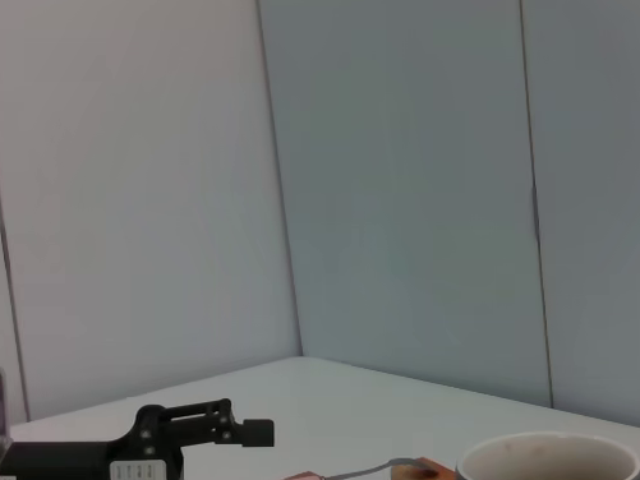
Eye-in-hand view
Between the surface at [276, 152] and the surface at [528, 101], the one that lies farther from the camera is the surface at [276, 152].
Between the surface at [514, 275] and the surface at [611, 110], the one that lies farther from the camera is the surface at [514, 275].
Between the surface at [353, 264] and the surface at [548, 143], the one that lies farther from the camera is the surface at [353, 264].
